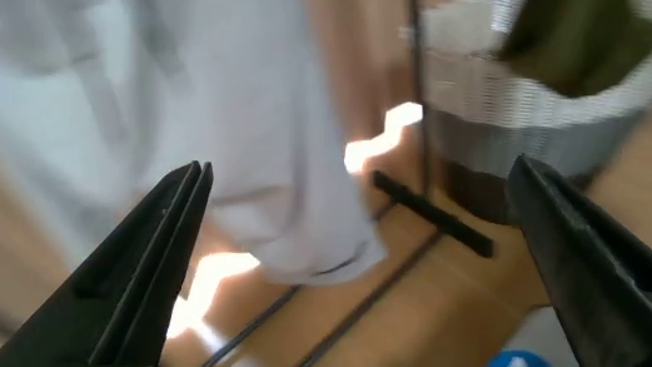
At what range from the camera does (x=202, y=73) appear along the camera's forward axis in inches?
17.24

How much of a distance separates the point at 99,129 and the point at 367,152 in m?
0.818

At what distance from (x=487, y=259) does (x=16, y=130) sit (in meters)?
0.926

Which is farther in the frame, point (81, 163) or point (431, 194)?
point (431, 194)

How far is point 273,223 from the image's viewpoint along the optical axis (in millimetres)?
626

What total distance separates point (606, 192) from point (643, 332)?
3.552ft

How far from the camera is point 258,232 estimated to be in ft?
2.089

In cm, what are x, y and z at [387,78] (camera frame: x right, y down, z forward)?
(16.5, -28.4, 110.2)

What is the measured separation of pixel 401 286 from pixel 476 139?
380 mm

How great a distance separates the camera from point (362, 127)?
1132 mm

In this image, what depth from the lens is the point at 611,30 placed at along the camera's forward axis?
1.488 feet

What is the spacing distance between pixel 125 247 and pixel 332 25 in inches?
34.05

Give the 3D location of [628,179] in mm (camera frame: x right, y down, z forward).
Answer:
(771, -10, 1020)

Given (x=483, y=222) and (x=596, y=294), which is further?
(x=483, y=222)

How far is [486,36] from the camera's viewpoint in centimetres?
93.0

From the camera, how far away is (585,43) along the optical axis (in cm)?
47.0

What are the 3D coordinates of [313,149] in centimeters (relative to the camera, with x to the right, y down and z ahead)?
(-1.7, -4.4, 53.8)

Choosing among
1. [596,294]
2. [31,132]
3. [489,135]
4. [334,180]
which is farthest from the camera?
[489,135]

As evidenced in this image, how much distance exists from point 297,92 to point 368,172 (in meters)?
0.751

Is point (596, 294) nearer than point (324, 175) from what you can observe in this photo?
Yes

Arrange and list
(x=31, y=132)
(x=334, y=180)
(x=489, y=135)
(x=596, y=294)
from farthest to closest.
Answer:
1. (x=489, y=135)
2. (x=334, y=180)
3. (x=31, y=132)
4. (x=596, y=294)

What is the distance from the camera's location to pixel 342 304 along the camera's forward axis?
95.7 centimetres

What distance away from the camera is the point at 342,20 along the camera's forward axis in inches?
36.53
